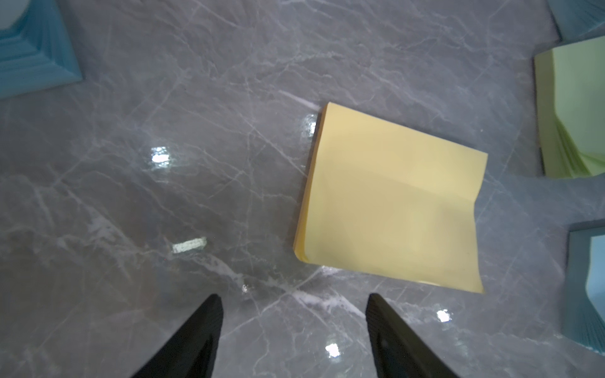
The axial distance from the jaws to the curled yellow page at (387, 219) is 0.033 meters.
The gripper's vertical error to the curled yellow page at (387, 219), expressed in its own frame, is 0.020 meters up.
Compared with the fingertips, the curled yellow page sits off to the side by 0.050 meters right.
